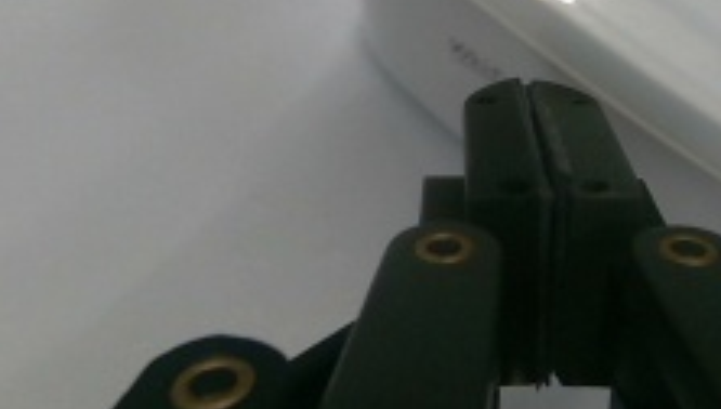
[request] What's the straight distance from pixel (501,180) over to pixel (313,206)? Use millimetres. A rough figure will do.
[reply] 64 mm
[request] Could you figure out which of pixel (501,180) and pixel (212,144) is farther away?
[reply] pixel (212,144)
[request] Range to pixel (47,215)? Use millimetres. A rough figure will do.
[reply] 144 mm
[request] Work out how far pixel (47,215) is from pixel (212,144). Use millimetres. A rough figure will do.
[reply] 33 mm
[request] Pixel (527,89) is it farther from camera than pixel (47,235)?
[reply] no
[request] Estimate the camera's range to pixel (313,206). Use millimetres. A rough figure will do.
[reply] 144 mm
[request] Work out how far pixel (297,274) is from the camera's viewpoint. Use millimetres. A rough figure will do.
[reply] 139 mm
